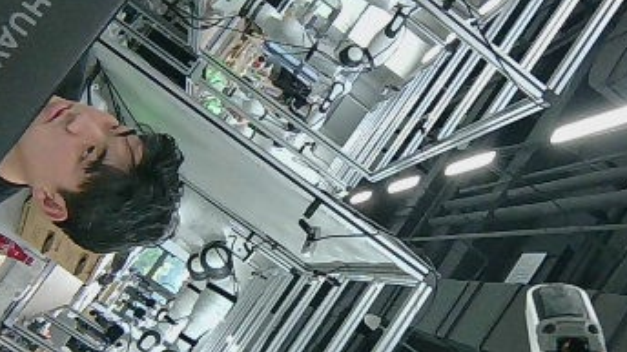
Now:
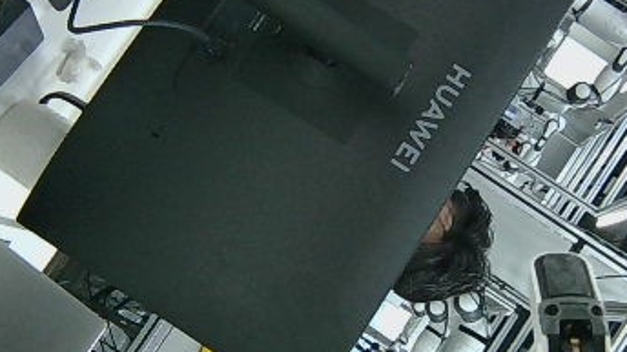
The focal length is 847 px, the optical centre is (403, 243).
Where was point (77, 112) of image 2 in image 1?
out of view
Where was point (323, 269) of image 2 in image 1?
out of view
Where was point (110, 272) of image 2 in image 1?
out of view
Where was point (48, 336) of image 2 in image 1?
out of view
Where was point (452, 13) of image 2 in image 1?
out of view
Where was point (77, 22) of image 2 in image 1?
out of view
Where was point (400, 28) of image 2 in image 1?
out of view
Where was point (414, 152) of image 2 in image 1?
out of view
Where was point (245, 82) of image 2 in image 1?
out of view
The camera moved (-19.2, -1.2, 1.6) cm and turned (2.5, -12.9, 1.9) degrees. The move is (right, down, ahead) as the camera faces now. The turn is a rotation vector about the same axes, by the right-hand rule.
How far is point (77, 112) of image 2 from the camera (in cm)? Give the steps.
In image 1: out of view, so can't triangulate
Estimated depth ≈ 90.0 cm
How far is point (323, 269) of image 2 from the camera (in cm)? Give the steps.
In image 1: out of view, so can't triangulate
Estimated depth ≈ 71.0 cm
